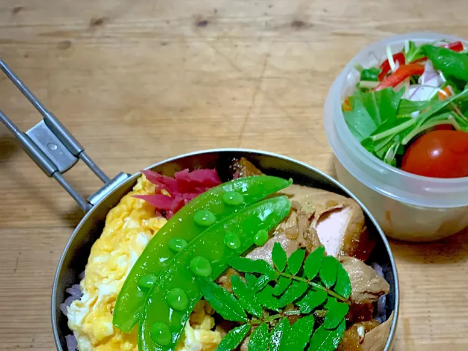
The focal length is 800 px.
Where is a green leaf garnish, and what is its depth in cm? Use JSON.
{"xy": [281, 305], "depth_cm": 29.2}
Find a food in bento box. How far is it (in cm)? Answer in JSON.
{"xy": [226, 308], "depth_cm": 29.1}
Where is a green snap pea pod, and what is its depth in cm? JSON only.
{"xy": [185, 284], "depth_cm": 29.9}
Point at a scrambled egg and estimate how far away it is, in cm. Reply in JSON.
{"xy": [122, 347], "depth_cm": 30.2}
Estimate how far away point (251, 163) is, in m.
0.34
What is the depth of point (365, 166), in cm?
35.6
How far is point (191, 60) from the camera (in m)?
0.44
